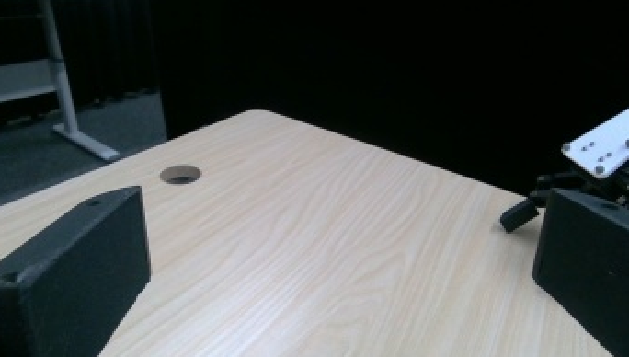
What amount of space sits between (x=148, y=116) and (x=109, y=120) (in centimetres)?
20.8

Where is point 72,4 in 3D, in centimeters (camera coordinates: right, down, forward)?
(-127.9, -91.9, 205.2)

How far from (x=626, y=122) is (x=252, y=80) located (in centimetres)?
101.3

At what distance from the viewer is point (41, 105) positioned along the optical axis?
85.62 inches

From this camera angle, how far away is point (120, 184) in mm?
461

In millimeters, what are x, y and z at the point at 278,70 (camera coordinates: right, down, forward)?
(-104, -309, 1140)

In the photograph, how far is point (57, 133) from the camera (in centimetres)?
197.2

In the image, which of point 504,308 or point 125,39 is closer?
point 504,308

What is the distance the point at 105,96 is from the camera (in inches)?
94.21

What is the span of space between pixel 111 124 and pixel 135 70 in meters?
0.492

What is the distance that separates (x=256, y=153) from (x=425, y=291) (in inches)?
11.81

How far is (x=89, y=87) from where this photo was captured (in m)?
2.286

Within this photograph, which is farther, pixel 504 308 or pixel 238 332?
pixel 504 308

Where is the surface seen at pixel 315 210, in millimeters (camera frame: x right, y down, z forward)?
(1, 36, 453)

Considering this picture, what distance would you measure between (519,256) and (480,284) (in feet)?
0.242

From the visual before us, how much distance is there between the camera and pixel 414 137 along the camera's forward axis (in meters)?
0.937

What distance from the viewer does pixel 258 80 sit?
3.949 feet

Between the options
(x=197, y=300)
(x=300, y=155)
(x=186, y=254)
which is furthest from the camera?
(x=300, y=155)

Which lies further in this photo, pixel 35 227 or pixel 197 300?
pixel 35 227

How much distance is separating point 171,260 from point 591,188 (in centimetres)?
39.9

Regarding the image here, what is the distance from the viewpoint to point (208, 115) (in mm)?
1423

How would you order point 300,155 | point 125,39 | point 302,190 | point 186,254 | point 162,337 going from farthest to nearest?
point 125,39, point 300,155, point 302,190, point 186,254, point 162,337

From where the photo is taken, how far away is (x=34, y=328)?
55mm
